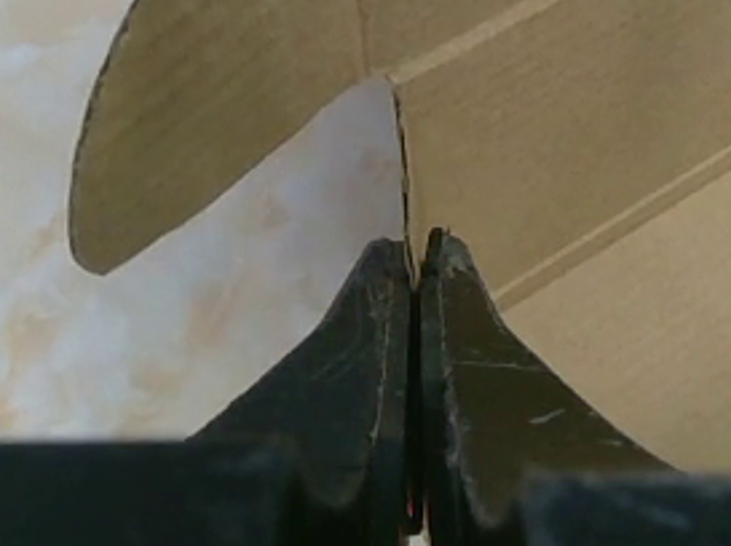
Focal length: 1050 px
Operator: The surface at (x=531, y=365) to the surface at (x=649, y=103), how far (centimetres)?
Robot: A straight line from the surface at (x=531, y=365) to the surface at (x=649, y=103) would be 9.8 centimetres long.
Operator: what is distance of the surface at (x=199, y=389) to the camera
(in centimetres)
Robot: In this image, the depth of the surface at (x=199, y=389) is roughly 25.1 centimetres.
Operator: Does the surface at (x=649, y=103) lie beyond 7.5 centimetres of the camera? (yes/no)
Robot: yes
